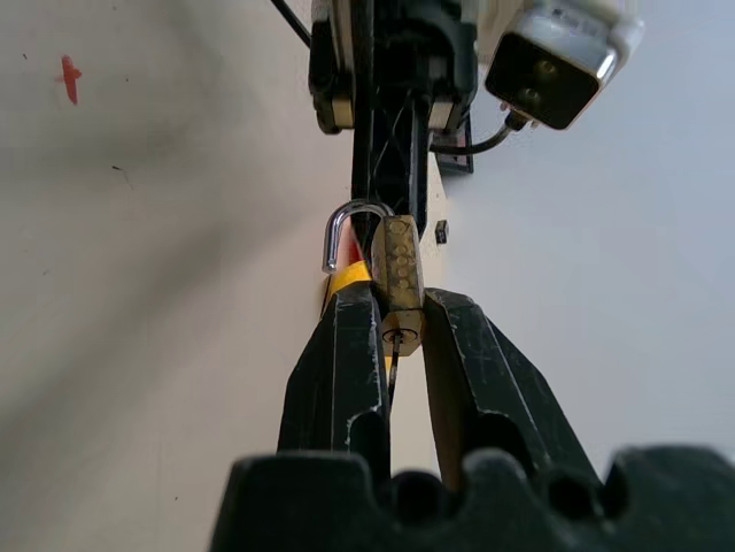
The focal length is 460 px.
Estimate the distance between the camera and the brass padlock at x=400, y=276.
104 mm.

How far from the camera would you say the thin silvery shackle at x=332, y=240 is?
152 mm.

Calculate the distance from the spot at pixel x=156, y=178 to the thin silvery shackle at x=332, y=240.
96 mm.

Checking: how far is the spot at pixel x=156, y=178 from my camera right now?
197 mm.

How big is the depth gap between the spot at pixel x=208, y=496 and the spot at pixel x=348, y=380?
146 mm.

